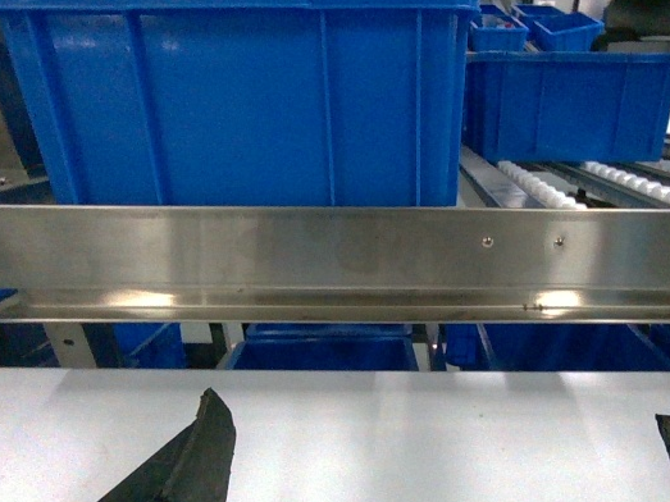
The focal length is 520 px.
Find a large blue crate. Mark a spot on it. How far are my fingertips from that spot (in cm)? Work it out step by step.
Where the fingertips would meet: at (453, 418), depth: about 10.0 cm
Large blue crate: at (244, 94), depth: about 37.4 cm
Ahead = object depth - fingertip depth = 37.4 - 10.0 = 27.4 cm
Right of the fingertips: about -12.9 cm
Down from the fingertips: about -17.5 cm
Distance = sqrt(ahead^2 + right^2 + down^2) = sqrt(27.4^2 + (-12.9)^2 + (-17.5)^2) = 35.0 cm
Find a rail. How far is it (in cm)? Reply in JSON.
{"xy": [396, 261], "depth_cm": 41.7}
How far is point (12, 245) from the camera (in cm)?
40.4
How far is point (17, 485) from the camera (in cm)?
39.7
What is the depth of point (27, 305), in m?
0.458
